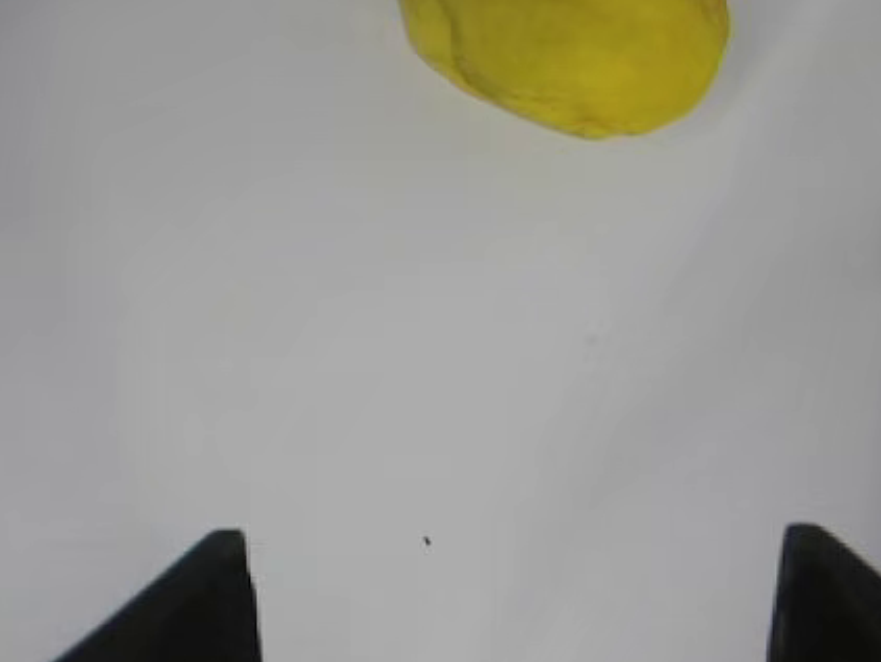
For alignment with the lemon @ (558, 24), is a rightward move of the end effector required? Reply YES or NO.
YES.
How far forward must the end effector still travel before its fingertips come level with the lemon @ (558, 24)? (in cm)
9.7 cm along the approach axis.
